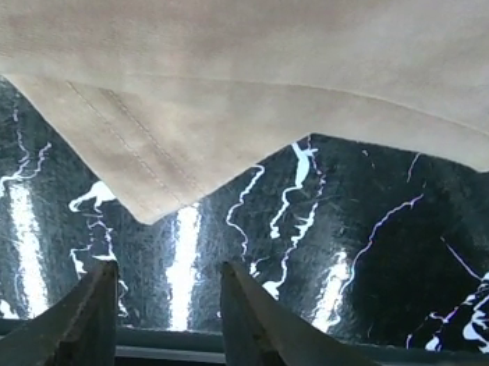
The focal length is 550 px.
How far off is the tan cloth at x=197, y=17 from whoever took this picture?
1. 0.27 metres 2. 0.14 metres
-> 2. 0.14 metres
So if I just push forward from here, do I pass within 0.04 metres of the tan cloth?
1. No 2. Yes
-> 1. No
